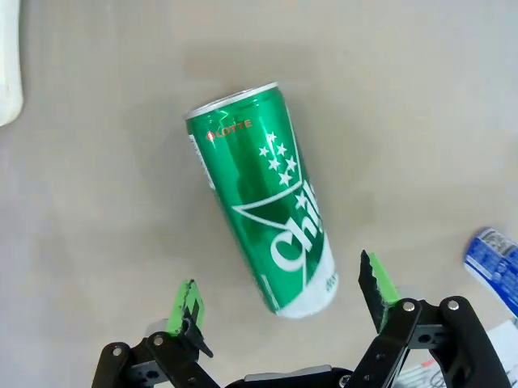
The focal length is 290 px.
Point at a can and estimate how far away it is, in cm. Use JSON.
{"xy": [241, 135], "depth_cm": 12.8}
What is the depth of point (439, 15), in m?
0.159
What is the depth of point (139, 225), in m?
0.187
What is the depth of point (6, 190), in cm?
16.2
